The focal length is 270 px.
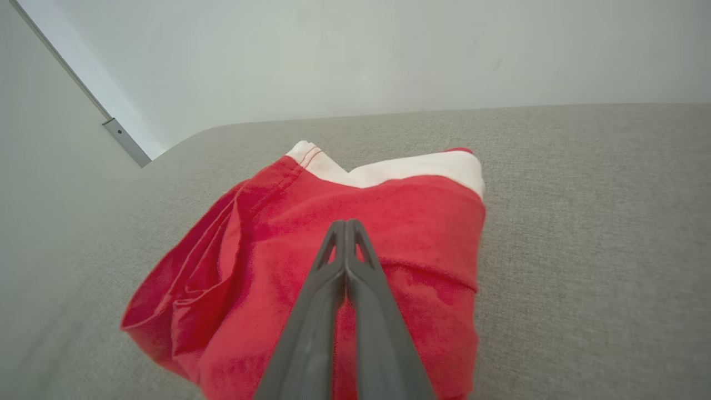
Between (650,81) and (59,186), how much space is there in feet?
4.026

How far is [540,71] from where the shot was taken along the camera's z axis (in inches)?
15.33

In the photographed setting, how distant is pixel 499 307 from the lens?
0.140m

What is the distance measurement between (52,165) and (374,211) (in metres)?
0.983

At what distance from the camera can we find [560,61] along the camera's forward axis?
37.1 centimetres

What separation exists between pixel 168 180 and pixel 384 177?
0.393m

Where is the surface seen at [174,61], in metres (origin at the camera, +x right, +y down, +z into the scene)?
(-0.443, -0.386, 0.650)

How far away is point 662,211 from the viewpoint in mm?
150

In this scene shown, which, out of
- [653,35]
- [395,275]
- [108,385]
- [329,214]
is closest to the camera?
[395,275]

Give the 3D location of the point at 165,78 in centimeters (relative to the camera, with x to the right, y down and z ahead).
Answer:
(-50.0, -37.2, 70.1)

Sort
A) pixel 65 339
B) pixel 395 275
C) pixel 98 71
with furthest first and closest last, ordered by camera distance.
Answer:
pixel 98 71 → pixel 65 339 → pixel 395 275

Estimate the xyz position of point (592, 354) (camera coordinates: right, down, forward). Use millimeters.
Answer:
(103, 58, 115)

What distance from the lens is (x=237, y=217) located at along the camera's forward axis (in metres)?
0.157

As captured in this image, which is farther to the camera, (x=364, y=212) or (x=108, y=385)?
(x=108, y=385)

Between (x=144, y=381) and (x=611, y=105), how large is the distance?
44.5 cm

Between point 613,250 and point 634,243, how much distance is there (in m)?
0.013

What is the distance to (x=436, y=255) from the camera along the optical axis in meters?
0.120

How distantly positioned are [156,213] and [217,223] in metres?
0.242

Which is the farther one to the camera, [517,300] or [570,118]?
[570,118]

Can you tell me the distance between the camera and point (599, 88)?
371mm

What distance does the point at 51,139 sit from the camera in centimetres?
67.6

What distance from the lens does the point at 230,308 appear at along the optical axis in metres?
0.127

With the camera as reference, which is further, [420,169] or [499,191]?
[499,191]
